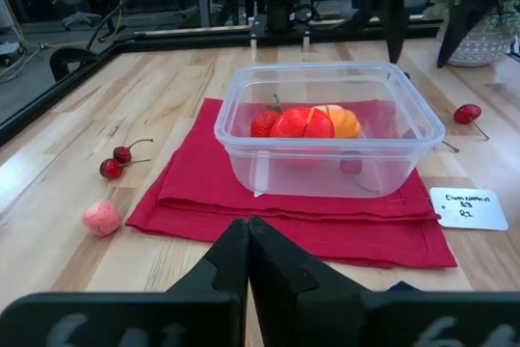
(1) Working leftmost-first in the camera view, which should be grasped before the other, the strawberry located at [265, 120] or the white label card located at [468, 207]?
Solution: the strawberry
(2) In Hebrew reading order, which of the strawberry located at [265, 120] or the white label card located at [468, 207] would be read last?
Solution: the strawberry
